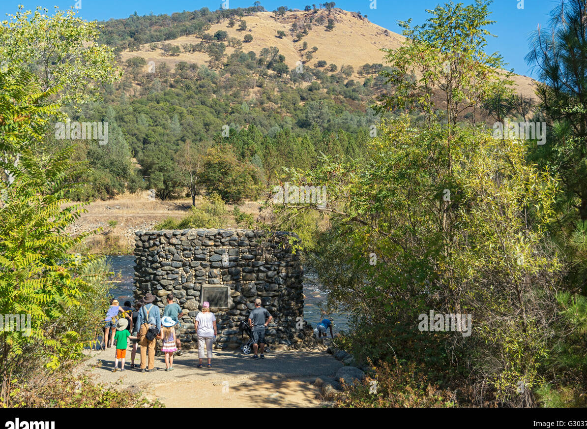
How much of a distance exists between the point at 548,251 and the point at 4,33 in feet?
62.7

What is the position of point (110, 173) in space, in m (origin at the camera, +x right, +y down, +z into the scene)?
(-21.71, -4.80, 55.70)

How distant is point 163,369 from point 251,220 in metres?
5.57

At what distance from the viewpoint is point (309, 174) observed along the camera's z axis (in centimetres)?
1032

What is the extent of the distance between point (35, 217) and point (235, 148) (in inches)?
2220

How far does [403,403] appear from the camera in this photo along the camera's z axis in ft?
24.8

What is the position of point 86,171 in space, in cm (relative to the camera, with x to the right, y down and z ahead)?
(-320, -66, 726)

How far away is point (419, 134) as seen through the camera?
9.71 meters

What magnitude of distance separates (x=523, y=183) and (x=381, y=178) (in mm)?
3484

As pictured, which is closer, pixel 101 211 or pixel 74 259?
pixel 74 259

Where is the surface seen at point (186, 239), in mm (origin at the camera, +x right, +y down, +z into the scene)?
(-3026, 719, 13256)

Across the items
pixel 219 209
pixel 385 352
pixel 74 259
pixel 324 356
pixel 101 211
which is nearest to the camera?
pixel 74 259

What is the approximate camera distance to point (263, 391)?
30.1ft

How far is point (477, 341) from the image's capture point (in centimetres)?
802

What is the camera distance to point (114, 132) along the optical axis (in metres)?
65.6

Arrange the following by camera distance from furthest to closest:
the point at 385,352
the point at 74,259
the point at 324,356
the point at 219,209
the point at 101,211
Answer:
the point at 101,211, the point at 219,209, the point at 324,356, the point at 385,352, the point at 74,259

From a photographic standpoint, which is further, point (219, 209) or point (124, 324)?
point (219, 209)

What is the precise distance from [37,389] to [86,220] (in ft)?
133

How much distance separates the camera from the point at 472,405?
24.7 feet

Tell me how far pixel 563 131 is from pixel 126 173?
55.8 m

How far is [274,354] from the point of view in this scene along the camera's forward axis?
12.8 m

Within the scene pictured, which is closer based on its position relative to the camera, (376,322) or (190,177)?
(376,322)

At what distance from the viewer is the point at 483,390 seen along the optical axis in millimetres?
7518
